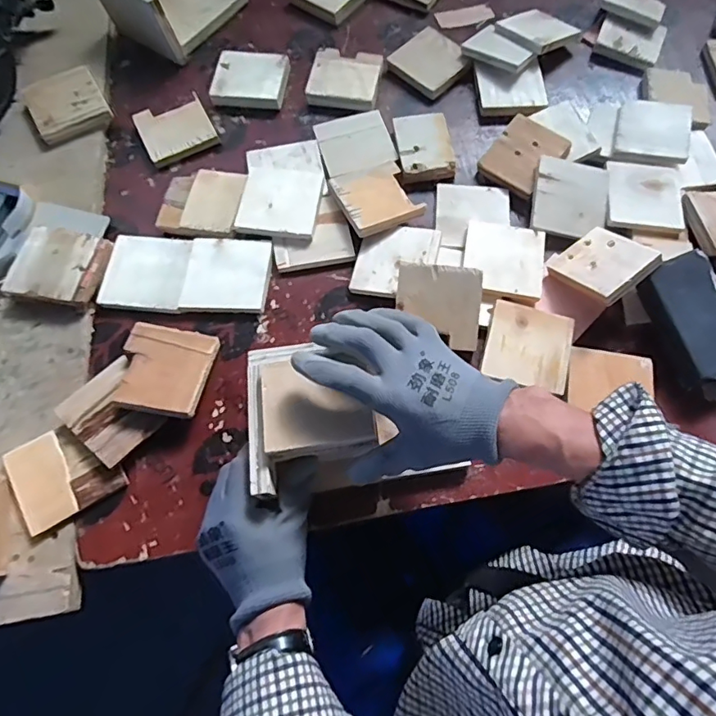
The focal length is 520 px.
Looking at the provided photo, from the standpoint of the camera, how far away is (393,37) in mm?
722

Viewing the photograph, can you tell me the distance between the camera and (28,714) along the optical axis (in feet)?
3.554

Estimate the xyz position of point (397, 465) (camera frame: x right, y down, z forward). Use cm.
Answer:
(3.4, 8.6, 41.7)

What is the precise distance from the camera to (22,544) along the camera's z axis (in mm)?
534

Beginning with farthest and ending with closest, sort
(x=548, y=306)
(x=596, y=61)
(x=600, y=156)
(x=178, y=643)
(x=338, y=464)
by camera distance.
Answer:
1. (x=178, y=643)
2. (x=596, y=61)
3. (x=600, y=156)
4. (x=548, y=306)
5. (x=338, y=464)

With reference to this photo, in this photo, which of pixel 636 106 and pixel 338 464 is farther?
pixel 636 106

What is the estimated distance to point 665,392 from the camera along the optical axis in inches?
20.72

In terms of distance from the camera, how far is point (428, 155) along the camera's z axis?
63.0 centimetres

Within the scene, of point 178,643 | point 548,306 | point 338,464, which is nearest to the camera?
point 338,464

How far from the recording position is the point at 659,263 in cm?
51.0

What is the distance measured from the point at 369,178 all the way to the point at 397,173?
4.1cm

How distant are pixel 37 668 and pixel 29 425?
2.639 feet

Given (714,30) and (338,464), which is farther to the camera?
(714,30)

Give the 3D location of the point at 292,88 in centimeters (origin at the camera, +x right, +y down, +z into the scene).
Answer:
(-8.5, -36.6, 71.0)

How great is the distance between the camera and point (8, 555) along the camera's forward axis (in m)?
0.524

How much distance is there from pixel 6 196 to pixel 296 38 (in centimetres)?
42.4

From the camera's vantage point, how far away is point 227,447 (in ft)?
1.784

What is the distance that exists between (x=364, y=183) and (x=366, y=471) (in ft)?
1.138

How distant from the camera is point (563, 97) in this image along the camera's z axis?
26.08 inches

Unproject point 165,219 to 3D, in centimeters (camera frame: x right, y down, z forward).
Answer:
(-22.0, -16.2, 63.3)

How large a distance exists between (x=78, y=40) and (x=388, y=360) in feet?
2.270

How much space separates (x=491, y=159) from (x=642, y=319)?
0.268 m

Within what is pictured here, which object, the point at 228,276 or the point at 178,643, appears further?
the point at 178,643
